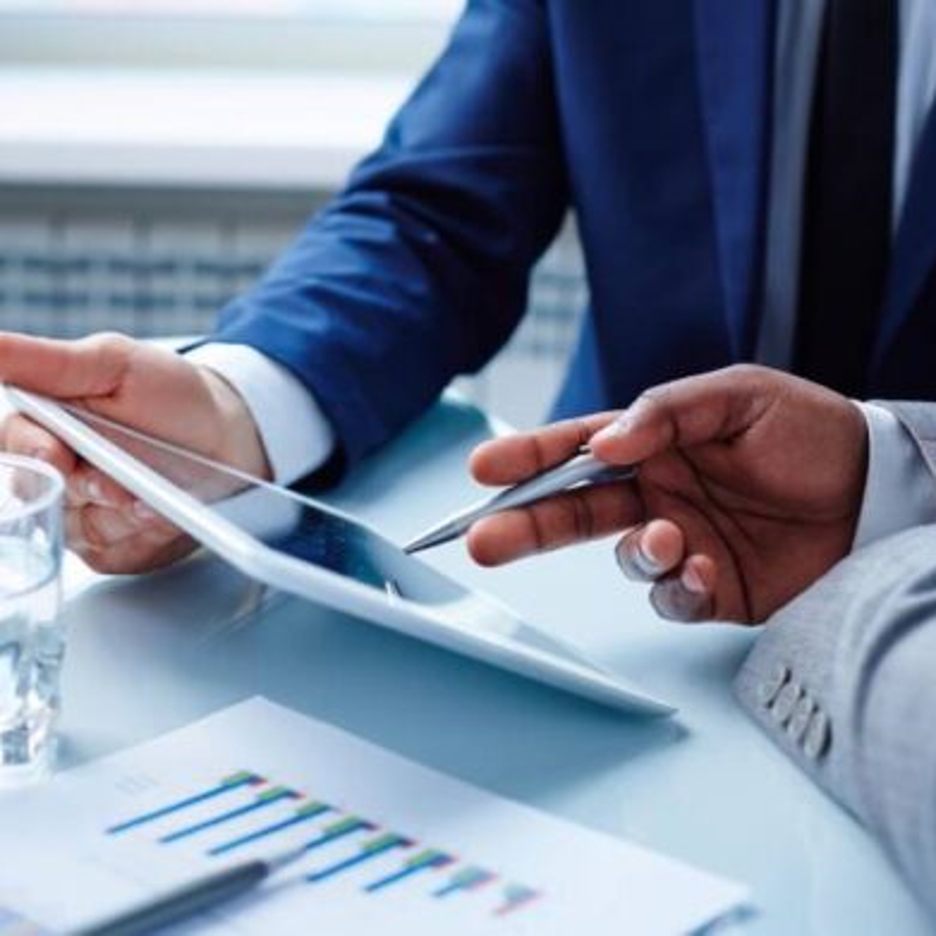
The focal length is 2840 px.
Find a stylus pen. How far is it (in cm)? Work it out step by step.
Position in the image: (527, 496)
Edge pixels: (405, 546), (630, 465)
Span in the image = sqrt((630 - 405)**2 + (546 - 465)**2) = 239 px
Real span ~ 8.0 cm
Distance = focal length * real span / span in the image = 2840 * 8.0 / 239 = 95.1 cm
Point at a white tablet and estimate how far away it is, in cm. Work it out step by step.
Position in the image: (326, 556)
Edge pixels: (5, 389), (666, 714)
Span in the image = sqrt((666 - 5)**2 + (714 - 389)**2) = 737 px
Real span ~ 22.6 cm
Distance = focal length * real span / span in the image = 2840 * 22.6 / 737 = 87.1 cm
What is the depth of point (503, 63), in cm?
131.3
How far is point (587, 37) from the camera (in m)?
1.296
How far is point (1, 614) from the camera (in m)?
0.831
